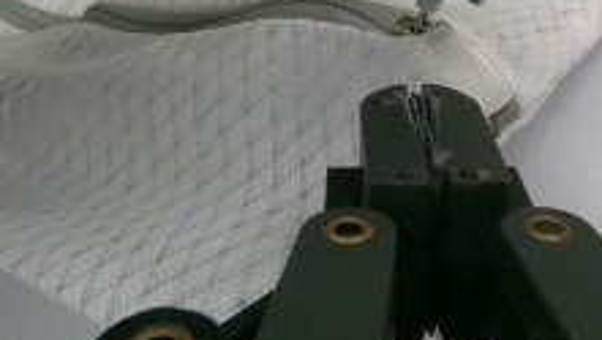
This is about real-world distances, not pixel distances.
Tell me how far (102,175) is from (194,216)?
1.27 inches

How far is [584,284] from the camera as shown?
0.06 m

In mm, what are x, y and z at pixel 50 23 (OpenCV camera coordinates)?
(-96, -58, 240)

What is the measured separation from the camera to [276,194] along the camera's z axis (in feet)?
0.53

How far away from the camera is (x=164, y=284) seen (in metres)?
0.14

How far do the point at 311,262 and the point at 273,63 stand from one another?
8.9cm

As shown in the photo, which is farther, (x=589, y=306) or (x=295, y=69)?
(x=295, y=69)

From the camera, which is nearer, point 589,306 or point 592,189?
point 589,306

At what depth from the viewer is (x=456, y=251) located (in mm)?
78

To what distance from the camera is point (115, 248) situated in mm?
154

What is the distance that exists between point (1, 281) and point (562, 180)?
0.15m

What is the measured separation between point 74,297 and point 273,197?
52 mm

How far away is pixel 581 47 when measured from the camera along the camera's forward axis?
187mm

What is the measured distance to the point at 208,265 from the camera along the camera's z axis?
146 mm

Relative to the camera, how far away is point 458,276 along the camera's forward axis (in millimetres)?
78

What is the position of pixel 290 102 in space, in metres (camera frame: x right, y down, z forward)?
(-0.002, -0.017, 0.151)

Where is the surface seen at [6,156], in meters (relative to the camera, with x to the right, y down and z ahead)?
(-0.086, -0.005, 0.188)

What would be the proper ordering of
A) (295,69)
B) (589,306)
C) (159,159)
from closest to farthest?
(589,306), (295,69), (159,159)

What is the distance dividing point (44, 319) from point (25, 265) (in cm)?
1.5

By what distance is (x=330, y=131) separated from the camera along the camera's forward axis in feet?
0.50

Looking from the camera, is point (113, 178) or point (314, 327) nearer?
point (314, 327)

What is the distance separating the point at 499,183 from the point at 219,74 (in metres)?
0.10

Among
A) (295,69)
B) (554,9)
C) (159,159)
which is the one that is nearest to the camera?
(295,69)
